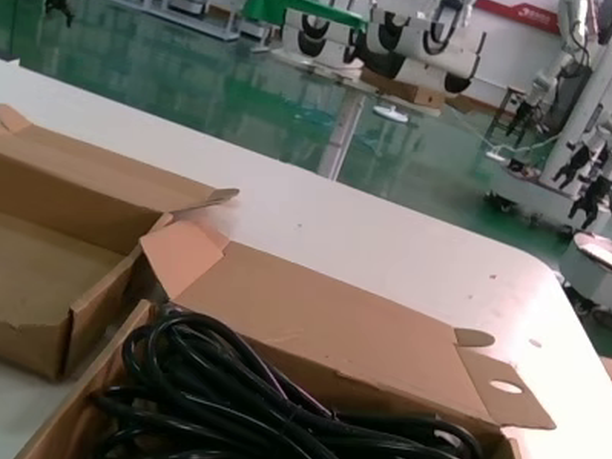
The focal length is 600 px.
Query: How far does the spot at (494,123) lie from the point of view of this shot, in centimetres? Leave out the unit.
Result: 491
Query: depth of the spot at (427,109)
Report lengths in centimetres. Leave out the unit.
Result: 183
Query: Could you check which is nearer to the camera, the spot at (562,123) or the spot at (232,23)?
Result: spot at (562,123)
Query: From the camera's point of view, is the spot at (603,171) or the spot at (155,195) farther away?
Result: spot at (603,171)
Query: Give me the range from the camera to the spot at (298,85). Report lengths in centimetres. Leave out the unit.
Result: 438
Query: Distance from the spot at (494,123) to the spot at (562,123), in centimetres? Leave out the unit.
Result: 179
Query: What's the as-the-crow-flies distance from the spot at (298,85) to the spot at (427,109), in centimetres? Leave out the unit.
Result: 267
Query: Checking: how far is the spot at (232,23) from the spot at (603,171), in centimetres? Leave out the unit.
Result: 355
